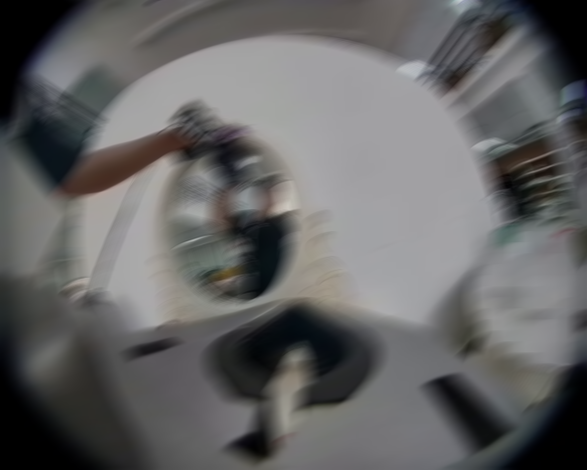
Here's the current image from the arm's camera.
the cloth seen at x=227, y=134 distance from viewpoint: 35.5 cm.
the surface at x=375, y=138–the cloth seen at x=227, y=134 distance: 50.4 cm.
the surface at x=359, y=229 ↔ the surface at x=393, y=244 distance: 13.4 cm.
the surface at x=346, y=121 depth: 40.4 cm.
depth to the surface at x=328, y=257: 37.5 cm.
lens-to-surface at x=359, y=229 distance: 38.7 cm.
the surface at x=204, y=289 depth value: 41.7 cm.
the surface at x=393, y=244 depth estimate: 39.3 cm.
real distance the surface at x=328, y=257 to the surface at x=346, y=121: 47.8 cm.
